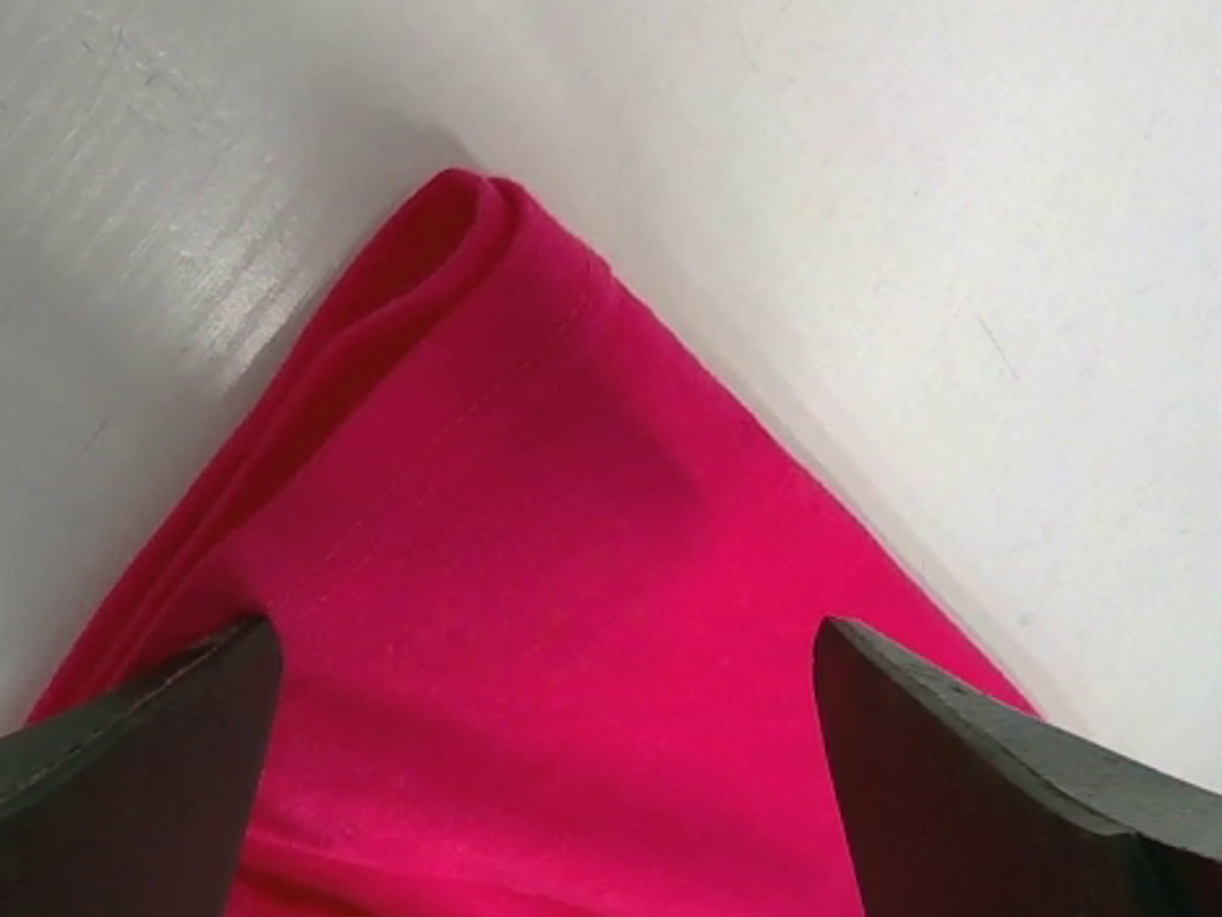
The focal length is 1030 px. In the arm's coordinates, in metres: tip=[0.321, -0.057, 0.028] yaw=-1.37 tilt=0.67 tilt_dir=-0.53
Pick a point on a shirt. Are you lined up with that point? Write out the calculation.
Shirt: at (544, 563)
Spot straight below the gripper: (484, 603)
Offset right in the picture ≈ 0.010 m
Offset up in the picture ≈ 0.005 m
Picture right, in the arm's axes = (cos(yaw), sin(yaw)) = (cos(-1.37), sin(-1.37)) = (0.199, -0.980)
Picture up, in the arm's axes = (-sin(yaw), cos(yaw)) = (0.980, 0.199)
Move = offset right · picture right + offset up · picture up = 0.010 · (0.199, -0.980) + 0.005 · (0.980, 0.199) = (0.007, -0.009) m
Target = tip + move = (0.321, -0.057) + (0.007, -0.009) = (0.328, -0.066) m
Distance to move = √(0.007² + (-0.009)²) = 0.011 m
Lined up (within 0.02 m)? 0.011 < 0.02, so yes
